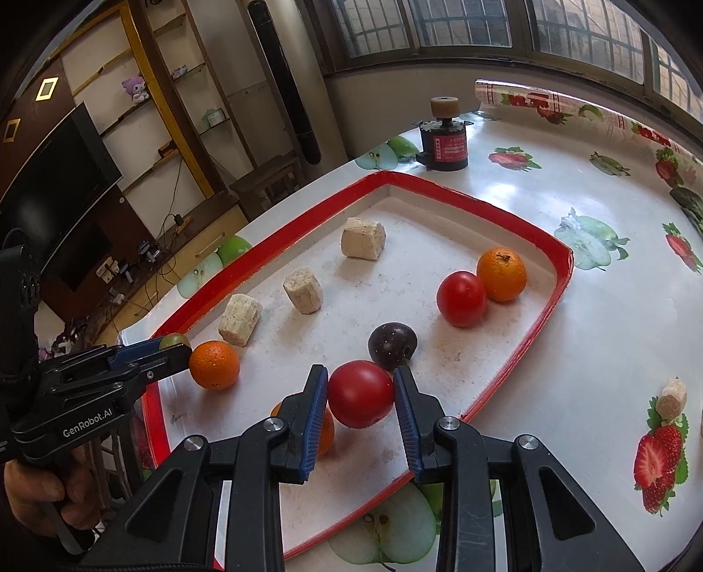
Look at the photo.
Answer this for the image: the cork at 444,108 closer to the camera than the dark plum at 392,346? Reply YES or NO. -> NO.
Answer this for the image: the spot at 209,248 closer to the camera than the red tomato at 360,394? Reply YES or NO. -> NO.
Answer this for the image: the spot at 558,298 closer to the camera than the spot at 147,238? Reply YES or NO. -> YES.
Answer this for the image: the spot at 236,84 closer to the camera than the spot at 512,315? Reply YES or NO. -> NO.
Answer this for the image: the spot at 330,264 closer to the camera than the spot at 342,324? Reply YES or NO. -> NO.
